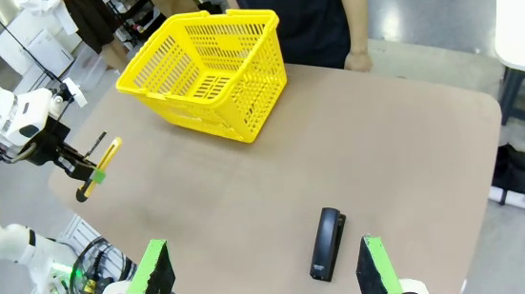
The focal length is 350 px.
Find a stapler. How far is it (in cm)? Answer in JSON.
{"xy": [327, 243], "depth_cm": 52.4}
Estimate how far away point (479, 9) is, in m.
1.896
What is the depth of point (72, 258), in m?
0.952
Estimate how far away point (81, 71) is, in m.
3.268
